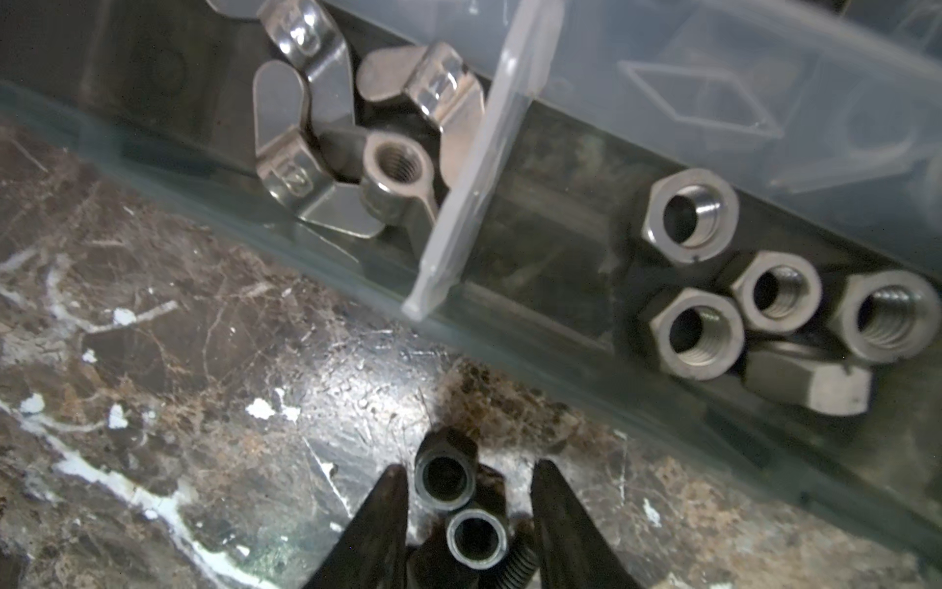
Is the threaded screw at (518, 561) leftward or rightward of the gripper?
Right, judging by the image.
